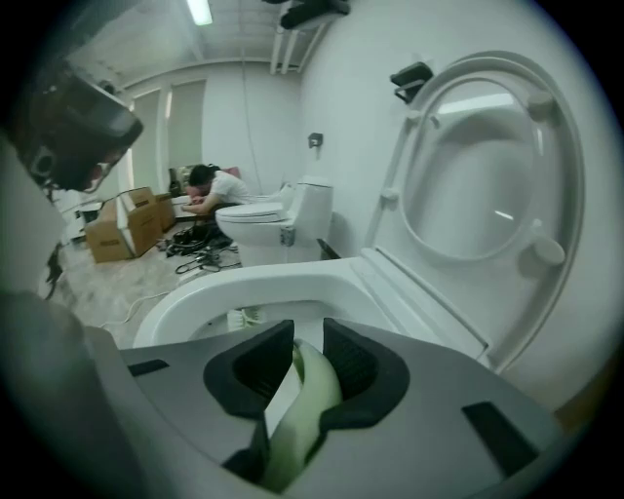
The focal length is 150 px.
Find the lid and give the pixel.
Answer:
(488, 165)

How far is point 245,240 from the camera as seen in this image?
843mm

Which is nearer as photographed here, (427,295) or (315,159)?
(427,295)

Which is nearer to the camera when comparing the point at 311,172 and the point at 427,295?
the point at 427,295

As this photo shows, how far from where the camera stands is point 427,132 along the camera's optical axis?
0.213 m

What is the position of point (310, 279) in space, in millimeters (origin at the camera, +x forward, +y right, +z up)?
(323, -3, -69)

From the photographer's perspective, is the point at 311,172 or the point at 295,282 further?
the point at 311,172

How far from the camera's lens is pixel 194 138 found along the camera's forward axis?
165.5 centimetres

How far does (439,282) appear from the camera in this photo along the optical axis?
7.52 inches

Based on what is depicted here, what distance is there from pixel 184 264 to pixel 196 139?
7.086 feet

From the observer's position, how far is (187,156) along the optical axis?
175.6 centimetres

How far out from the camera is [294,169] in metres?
2.226

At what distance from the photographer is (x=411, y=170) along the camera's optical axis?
25.6 centimetres

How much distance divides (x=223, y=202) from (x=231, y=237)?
25.58 inches

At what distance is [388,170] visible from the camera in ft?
0.987

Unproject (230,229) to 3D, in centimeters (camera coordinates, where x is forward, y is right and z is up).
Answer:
(79.3, -47.4, 11.1)

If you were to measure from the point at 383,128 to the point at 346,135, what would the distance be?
1.275 ft

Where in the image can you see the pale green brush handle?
[305,400]

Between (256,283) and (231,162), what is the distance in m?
2.511
